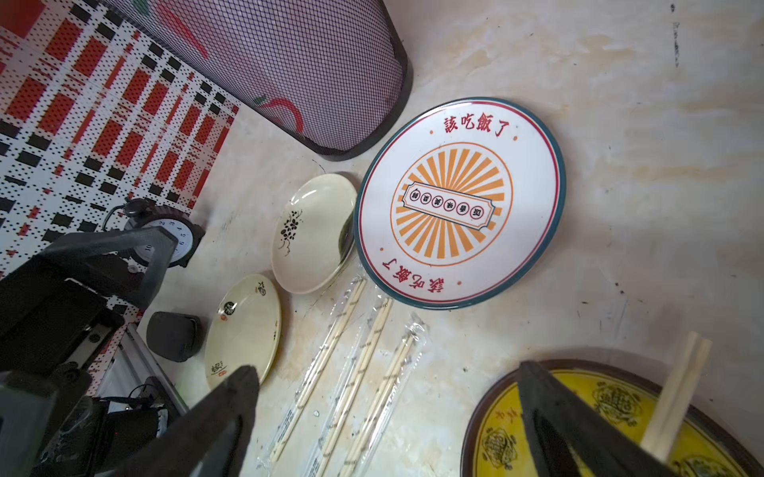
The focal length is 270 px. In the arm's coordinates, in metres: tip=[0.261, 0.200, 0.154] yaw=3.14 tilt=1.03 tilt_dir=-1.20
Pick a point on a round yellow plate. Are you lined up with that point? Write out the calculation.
Round yellow plate: pixel (616, 403)
Going straight down, the gripper lands at: (485, 384)
Error right in the picture ≈ 0.079 m
Error up in the picture ≈ -0.009 m
Picture right, in the arm's axes = (cos(yaw), sin(yaw)) = (cos(3.14), sin(3.14)) = (-1.000, 0.002)
Picture up, in the arm's axes = (-sin(yaw), cos(yaw)) = (-0.002, -1.000)
Move = error right × picture right + error up × picture up = 0.079 × (-1.000, 0.002) + (-0.009) × (-0.002, -1.000) = (-0.079, 0.009) m
Target = tip + move = (0.261, 0.200) + (-0.079, 0.009) = (0.182, 0.209) m
Length of the move = √((-0.079)² + 0.009²) = 0.080 m
Lined up (within 0.02 m)? 0.080 ≥ 0.02, so no
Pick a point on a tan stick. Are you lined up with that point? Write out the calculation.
Tan stick: pixel (340, 322)
Going straight down, the gripper lands at: (485, 384)
Error right in the picture ≈ -0.144 m
Error up in the picture ≈ 0.055 m
Picture right, in the arm's axes = (cos(yaw), sin(yaw)) = (cos(3.14), sin(3.14)) = (-1.000, 0.002)
Picture up, in the arm's axes = (-sin(yaw), cos(yaw)) = (-0.002, -1.000)
Move = error right × picture right + error up × picture up = -0.144 × (-1.000, 0.002) + 0.055 × (-0.002, -1.000) = (0.144, -0.055) m
Target = tip + move = (0.261, 0.200) + (0.144, -0.055) = (0.405, 0.145) m
Length of the move = √(0.144² + (-0.055)²) = 0.154 m
Lined up (within 0.02 m)? 0.154 ≥ 0.02, so no
